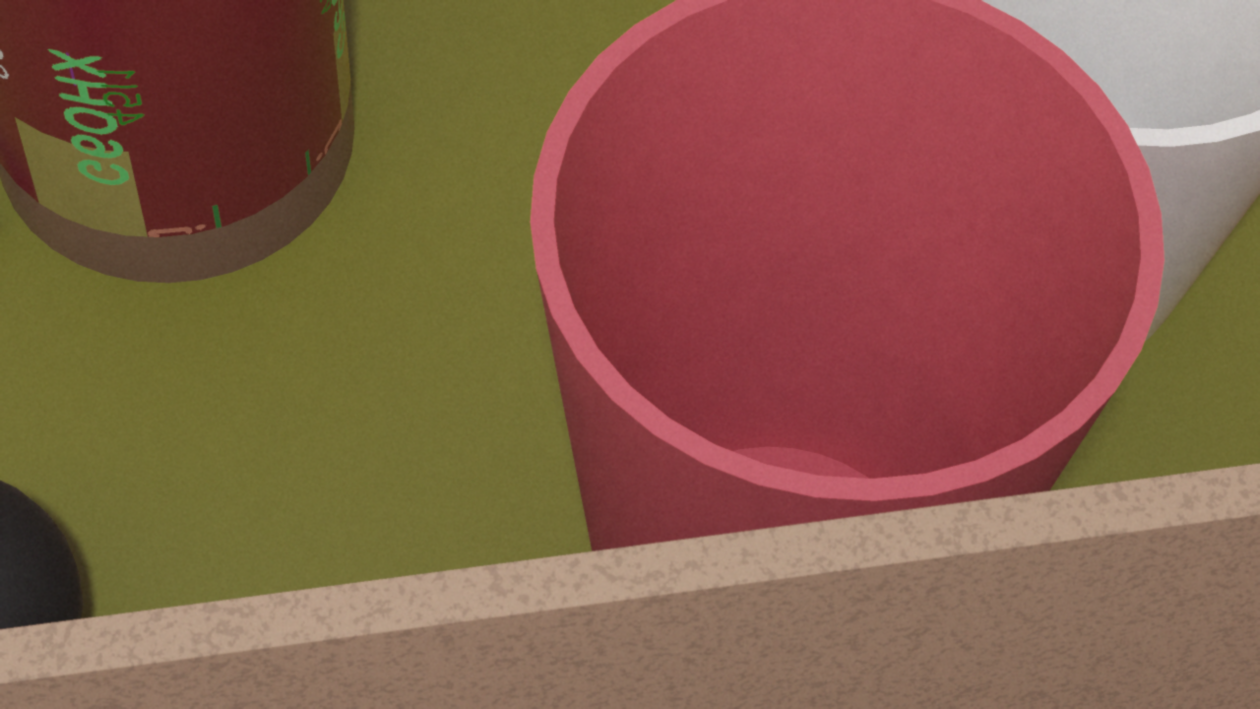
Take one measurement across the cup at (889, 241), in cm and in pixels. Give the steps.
Physical size ~ 8.1 cm
Edge pixels: (540, 288), (1158, 206)
Apparent size = sqrt((1158 - 540)**2 + (288 - 206)**2) = 623 px
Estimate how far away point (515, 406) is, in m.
0.456
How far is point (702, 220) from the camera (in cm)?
39.4
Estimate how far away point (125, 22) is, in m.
0.401
